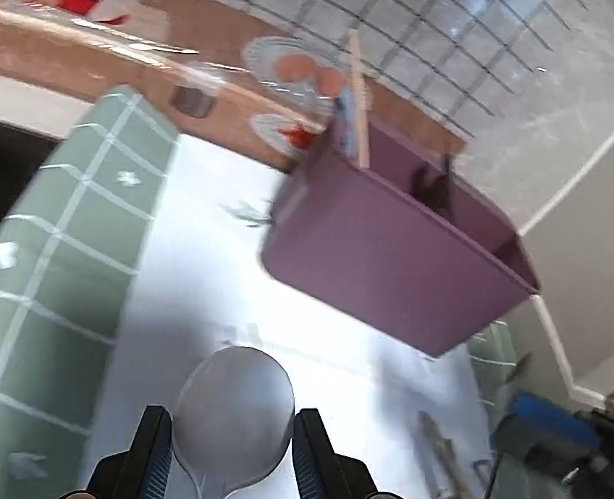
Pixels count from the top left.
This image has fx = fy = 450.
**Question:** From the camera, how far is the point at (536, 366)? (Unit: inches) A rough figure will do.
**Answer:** 16

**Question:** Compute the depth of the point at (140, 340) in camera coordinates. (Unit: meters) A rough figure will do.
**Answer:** 0.21

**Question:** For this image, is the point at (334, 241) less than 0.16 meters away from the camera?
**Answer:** nope

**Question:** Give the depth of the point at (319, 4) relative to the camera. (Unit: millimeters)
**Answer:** 311

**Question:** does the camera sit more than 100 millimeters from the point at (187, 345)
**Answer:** yep

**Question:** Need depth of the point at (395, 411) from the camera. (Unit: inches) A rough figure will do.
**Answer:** 11

